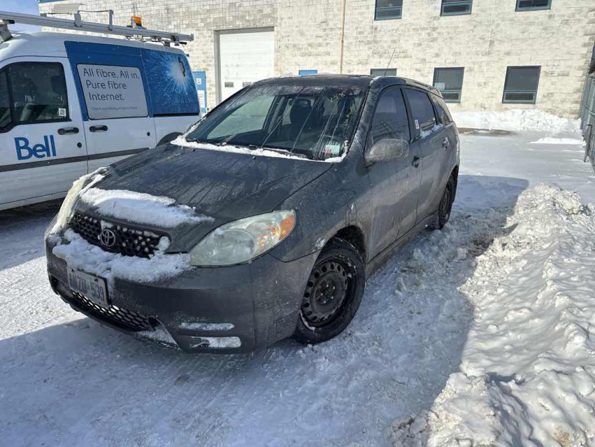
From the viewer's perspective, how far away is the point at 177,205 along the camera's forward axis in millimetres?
2420

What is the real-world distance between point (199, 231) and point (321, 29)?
2212cm

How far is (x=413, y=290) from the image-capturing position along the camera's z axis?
373 centimetres

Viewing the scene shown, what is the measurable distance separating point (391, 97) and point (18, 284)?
3.69 metres

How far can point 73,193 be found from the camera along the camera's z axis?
2975 mm

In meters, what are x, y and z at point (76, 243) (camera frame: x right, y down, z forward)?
(-1.34, 0.12, 2.56)

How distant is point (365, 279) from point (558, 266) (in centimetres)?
163

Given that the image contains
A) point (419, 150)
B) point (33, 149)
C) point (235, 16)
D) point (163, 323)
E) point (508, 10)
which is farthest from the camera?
point (235, 16)

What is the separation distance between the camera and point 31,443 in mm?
2074

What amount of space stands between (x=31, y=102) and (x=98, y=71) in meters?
0.95

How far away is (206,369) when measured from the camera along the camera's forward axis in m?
2.64

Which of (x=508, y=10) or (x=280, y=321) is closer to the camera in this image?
(x=280, y=321)

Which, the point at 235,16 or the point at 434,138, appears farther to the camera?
the point at 235,16

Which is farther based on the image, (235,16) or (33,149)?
(235,16)

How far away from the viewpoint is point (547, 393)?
2035 millimetres

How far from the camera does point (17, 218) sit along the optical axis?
550 cm

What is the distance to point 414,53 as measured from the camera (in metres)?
20.6

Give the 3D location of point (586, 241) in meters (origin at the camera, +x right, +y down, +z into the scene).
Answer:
(2.71, 0.17, 3.97)

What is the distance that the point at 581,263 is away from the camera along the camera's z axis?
3.42 m

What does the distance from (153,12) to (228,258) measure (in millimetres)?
27675

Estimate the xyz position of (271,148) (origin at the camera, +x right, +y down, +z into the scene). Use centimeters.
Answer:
(-19, -56, 317)

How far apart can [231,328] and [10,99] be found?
4.05 metres

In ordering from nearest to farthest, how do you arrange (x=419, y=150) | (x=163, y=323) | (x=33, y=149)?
(x=163, y=323), (x=419, y=150), (x=33, y=149)
